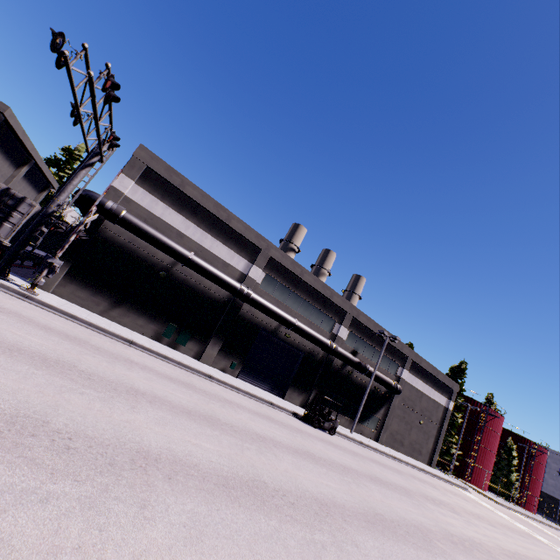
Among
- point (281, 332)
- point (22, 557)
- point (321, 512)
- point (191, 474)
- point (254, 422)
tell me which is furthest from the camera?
point (281, 332)

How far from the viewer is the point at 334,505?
25.9ft

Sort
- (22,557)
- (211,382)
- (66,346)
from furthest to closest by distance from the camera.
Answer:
(211,382) → (66,346) → (22,557)

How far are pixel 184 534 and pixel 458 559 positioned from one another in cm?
977

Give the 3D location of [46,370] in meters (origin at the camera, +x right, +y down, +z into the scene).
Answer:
(-5.76, 2.24, 6.91)

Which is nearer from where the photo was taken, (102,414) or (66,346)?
(102,414)

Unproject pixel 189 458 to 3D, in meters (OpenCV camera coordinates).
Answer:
(-2.02, 3.99, 6.24)

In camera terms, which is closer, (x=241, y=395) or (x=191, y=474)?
(x=191, y=474)

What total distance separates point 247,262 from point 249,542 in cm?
1917

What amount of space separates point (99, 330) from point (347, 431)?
22289 millimetres

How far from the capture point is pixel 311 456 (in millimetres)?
11789

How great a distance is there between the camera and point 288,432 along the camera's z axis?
1399 centimetres

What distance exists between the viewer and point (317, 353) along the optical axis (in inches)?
1033

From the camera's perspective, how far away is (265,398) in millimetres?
19297

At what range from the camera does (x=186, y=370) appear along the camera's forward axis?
1616 centimetres

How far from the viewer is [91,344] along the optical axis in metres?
11.3

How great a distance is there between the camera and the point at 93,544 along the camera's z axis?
3.17 metres

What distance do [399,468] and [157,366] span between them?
20090 mm

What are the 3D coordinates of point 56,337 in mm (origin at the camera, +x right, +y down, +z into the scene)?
(-7903, 2026, 9898)

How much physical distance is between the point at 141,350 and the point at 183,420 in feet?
26.5

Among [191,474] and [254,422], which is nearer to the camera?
[191,474]

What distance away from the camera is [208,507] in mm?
4914

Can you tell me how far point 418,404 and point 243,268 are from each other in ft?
90.9
